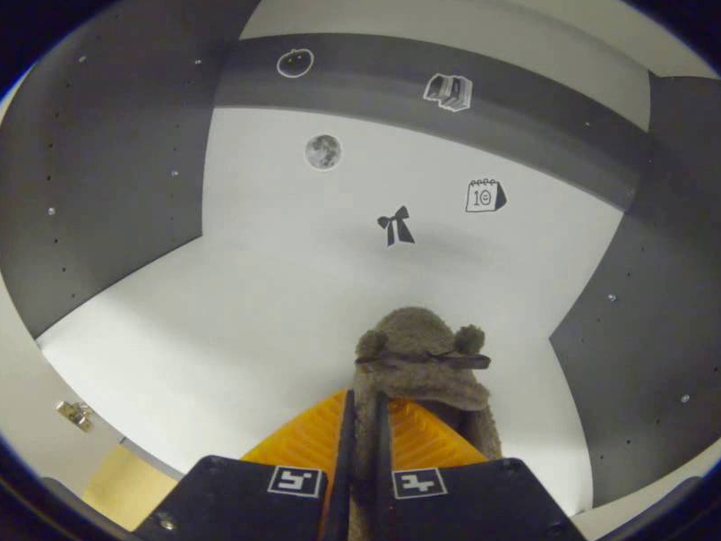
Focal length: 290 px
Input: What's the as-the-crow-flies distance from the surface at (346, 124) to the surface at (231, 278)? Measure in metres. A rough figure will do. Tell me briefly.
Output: Close to 0.23 m.
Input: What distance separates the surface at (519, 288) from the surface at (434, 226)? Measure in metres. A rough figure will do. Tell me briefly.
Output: Roughly 0.13 m.
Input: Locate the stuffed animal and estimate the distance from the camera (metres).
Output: (422, 366), 0.14 m
